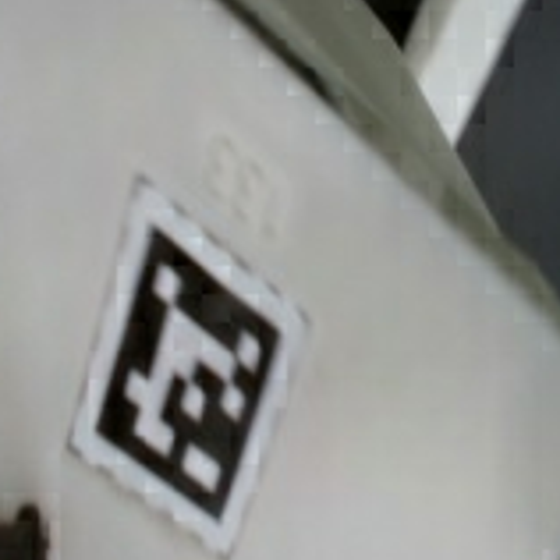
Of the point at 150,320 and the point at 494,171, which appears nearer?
the point at 150,320

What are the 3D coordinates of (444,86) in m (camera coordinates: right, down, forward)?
(0.063, -0.042, 0.212)

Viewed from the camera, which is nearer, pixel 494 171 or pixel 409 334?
pixel 409 334

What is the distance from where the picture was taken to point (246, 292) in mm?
77

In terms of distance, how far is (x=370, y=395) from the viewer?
8.1cm

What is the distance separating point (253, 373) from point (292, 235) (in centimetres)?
1.3

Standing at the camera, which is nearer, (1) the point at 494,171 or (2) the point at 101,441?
(2) the point at 101,441

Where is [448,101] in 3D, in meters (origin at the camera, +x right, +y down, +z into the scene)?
(0.065, -0.039, 0.214)

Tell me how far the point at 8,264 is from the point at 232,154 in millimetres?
30

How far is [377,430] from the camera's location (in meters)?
0.083

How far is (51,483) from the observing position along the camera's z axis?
8.2 cm

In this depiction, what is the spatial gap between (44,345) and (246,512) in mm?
32

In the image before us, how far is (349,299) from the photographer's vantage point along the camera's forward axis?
0.256ft

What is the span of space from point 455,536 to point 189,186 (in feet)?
0.167

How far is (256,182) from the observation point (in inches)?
2.90

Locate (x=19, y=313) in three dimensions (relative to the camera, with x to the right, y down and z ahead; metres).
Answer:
(-0.035, 0.003, 0.076)

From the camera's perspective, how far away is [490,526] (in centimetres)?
8.7

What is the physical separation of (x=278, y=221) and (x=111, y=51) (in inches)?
0.95

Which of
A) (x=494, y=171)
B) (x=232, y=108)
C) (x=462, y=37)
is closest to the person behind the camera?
(x=232, y=108)

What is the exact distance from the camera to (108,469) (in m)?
0.082

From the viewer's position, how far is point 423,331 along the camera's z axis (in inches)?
3.13

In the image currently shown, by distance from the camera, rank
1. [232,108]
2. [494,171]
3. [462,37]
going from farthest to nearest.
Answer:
[494,171]
[462,37]
[232,108]
